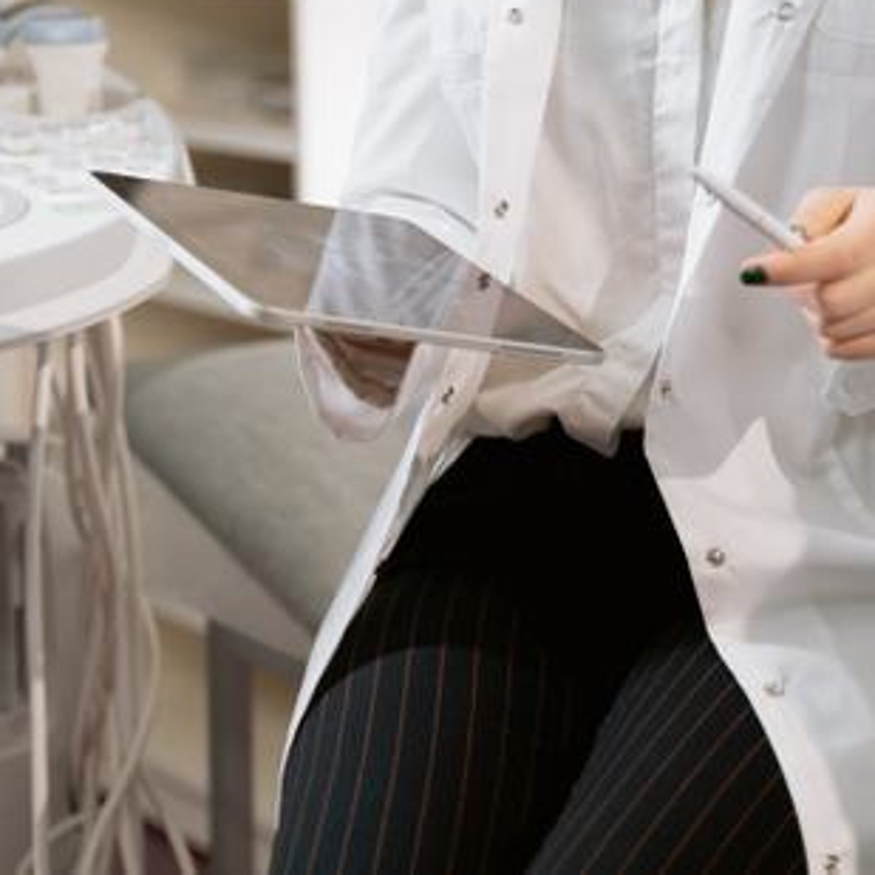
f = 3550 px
Can you tell if the lab coat sleeve @ x=400, y=103 is closer to the camera than the stylus pen?
=> No.
Please report the distance between the lens and the tablet. Answer in meters. Digits only.
=> 1.97
How far does the couch cushion lie from the point of view of this shot, in meters? Digits only.
=> 2.88
